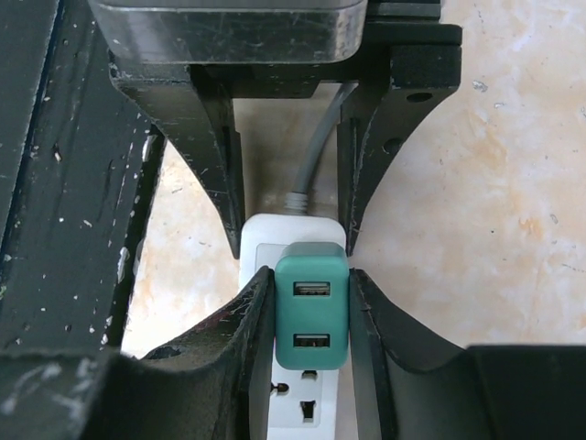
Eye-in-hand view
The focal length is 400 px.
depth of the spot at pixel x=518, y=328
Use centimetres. about 20.7 centimetres
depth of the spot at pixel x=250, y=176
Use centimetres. about 21.9 centimetres
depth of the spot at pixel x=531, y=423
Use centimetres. about 2.9 centimetres
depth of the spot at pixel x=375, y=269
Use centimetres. about 21.3 centimetres
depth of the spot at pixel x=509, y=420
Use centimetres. about 3.0 centimetres
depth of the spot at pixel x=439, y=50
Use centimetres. about 10.5 centimetres
